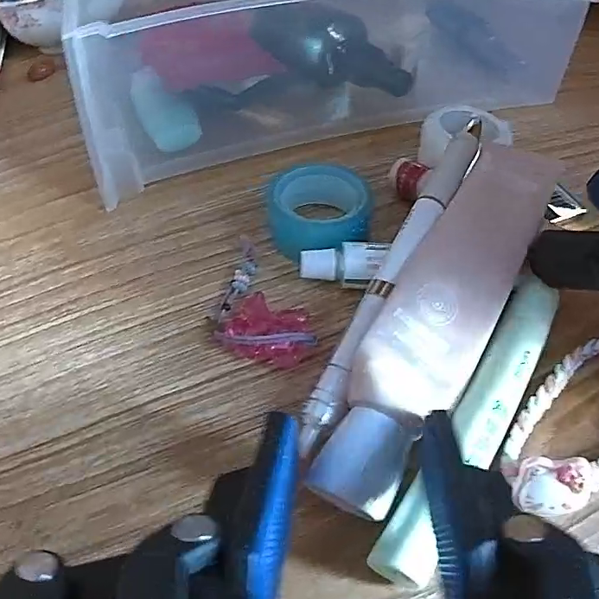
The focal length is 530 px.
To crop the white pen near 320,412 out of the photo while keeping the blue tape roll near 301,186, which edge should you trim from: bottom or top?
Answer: bottom
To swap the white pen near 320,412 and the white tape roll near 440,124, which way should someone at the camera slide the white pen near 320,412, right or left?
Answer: right
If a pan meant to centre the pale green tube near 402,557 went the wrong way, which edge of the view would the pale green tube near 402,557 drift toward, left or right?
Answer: right
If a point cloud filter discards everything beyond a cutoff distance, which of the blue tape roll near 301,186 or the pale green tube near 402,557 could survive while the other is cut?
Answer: the pale green tube
